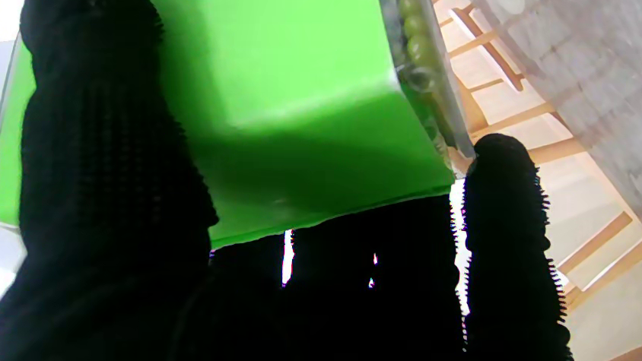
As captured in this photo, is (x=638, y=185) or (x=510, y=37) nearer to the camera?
(x=638, y=185)

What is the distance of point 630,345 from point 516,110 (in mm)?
259

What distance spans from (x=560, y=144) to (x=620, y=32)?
0.682ft

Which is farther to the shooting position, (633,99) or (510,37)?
(510,37)

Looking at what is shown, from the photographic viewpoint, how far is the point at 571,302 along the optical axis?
1.315 ft

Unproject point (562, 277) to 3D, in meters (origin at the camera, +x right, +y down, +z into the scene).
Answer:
(0.236, 0.095, 0.410)

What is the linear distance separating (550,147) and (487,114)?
0.08 meters

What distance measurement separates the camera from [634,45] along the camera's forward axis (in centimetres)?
26.2

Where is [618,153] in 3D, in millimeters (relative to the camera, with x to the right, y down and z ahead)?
(270, -25, 372)

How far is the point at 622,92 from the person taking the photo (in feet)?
1.01

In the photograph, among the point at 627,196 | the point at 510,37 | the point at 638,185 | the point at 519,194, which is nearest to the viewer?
the point at 519,194

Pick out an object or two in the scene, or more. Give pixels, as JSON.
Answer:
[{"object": "black gloves", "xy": [107, 198]}]

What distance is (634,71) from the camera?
27.9 cm

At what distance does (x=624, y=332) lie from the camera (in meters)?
0.39

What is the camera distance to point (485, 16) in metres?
0.52

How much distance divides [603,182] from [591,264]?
0.291 ft

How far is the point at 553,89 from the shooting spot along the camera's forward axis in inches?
17.19

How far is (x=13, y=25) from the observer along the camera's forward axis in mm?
724
